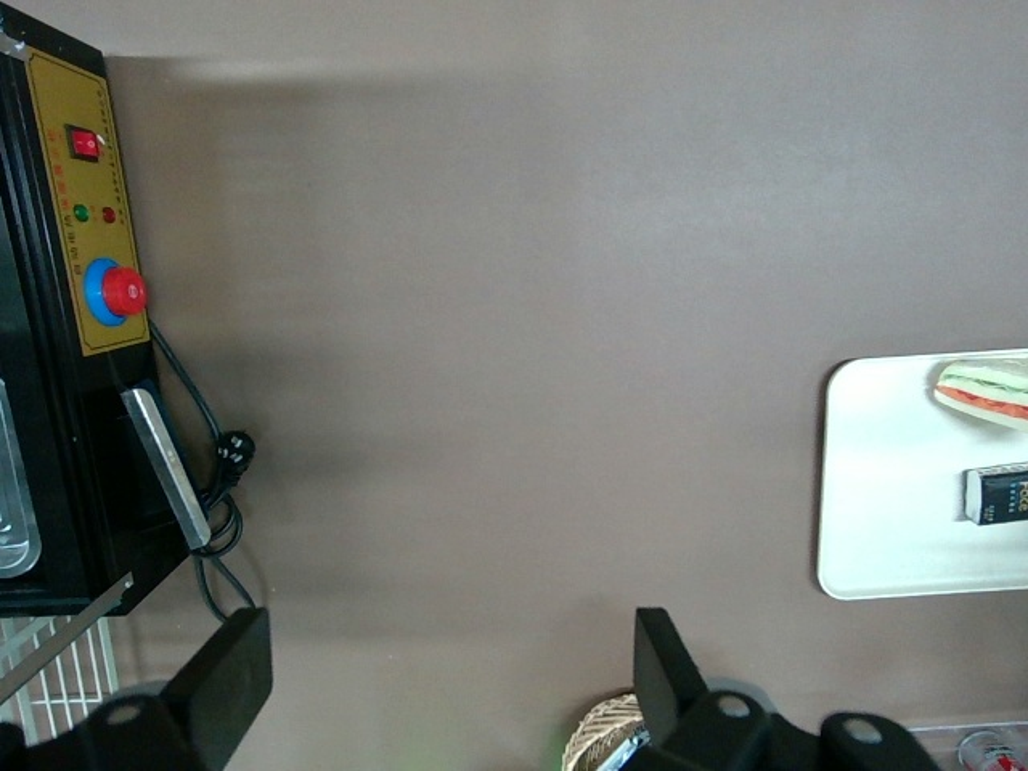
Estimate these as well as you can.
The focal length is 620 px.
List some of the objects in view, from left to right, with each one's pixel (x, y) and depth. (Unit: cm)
white wire rack: [82, 675], 64.8 cm
black yellow control box: [84, 508], 46.4 cm
wicker basket: [614, 728], 64.2 cm
white tray: [893, 524], 62.8 cm
sandwich: [991, 391], 55.3 cm

